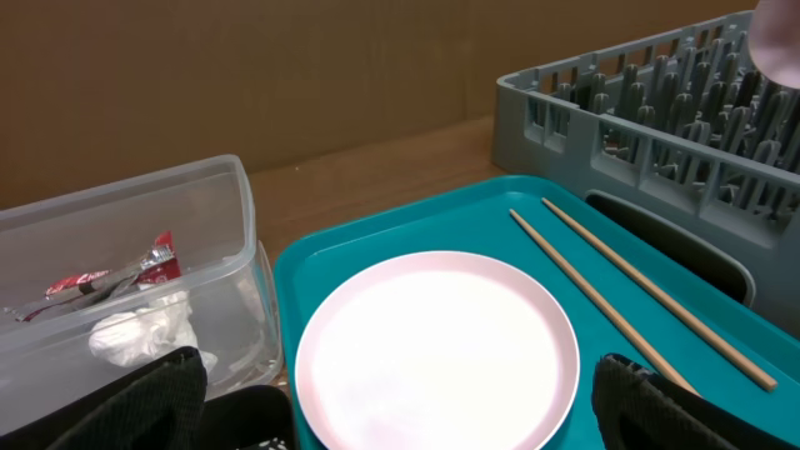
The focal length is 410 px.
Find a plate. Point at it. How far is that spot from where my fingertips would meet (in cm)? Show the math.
Where the fingertips would meet: at (397, 369), depth ~ 9.5 cm
Plate: at (438, 366), depth ~ 27.8 cm
Forward = object depth - fingertip depth = 27.8 - 9.5 = 18.3 cm
Right of the fingertips ~ 2.6 cm
Down from the fingertips ~ 6.3 cm
Distance = sqrt(forward**2 + right**2 + down**2) = sqrt(18.3**2 + 2.6**2 + 6.3**2) = 19.5 cm
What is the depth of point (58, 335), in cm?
21.7
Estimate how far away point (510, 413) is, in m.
0.24
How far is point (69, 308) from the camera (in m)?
0.35
